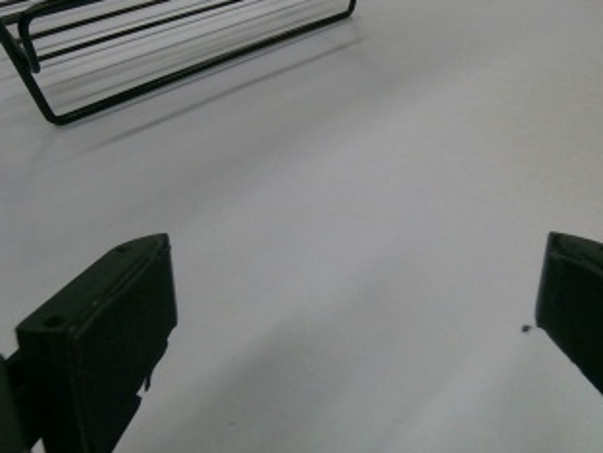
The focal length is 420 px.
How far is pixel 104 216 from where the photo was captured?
0.559 ft

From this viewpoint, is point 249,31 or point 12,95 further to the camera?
point 249,31

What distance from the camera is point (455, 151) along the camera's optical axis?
205 millimetres

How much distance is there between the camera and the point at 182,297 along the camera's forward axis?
5.90 inches

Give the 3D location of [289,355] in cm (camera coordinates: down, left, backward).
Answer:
(4.3, 0.4, -13.9)

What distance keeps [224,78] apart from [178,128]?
1.84 inches

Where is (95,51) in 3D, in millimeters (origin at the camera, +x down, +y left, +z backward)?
(-100, 118, -240)

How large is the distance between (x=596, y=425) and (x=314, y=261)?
0.107 metres

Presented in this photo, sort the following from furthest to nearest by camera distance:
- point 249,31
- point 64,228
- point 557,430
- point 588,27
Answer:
point 588,27
point 249,31
point 64,228
point 557,430

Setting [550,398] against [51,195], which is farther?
[51,195]

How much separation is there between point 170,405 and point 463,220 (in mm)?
133

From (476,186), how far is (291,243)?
92mm

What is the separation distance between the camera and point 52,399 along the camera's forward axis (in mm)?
61

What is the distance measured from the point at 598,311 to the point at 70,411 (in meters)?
0.090

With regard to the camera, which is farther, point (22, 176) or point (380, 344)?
point (22, 176)

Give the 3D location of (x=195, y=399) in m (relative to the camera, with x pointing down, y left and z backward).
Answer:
(0.054, 0.033, -0.129)

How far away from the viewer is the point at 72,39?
0.246 metres

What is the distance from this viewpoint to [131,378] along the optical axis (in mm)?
75

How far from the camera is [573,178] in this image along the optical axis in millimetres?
198

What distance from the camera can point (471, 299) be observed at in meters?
0.155

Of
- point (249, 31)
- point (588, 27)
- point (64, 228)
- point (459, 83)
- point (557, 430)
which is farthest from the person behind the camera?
point (588, 27)

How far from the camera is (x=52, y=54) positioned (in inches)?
9.15

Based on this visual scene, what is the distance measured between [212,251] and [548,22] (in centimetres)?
29.4
